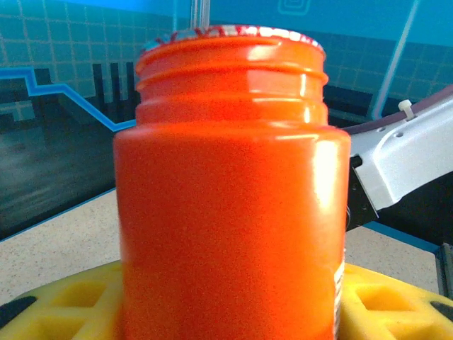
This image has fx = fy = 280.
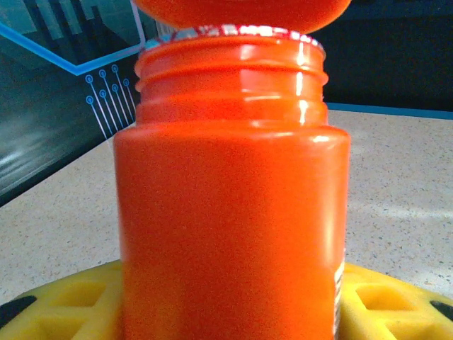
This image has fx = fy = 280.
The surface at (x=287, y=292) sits two inches from the camera.
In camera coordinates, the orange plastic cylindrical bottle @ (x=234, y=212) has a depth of two inches.
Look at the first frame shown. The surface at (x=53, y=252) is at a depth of nineteen inches.
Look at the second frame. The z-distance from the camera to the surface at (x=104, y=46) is twenty-four inches.
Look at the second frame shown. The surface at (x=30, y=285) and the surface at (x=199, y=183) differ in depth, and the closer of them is the surface at (x=199, y=183).
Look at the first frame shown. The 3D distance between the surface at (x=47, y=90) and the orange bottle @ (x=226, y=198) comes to twenty-three inches.
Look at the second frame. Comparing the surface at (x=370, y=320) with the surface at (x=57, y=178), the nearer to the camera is the surface at (x=370, y=320).
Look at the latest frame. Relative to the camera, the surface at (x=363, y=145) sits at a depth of nineteen inches.
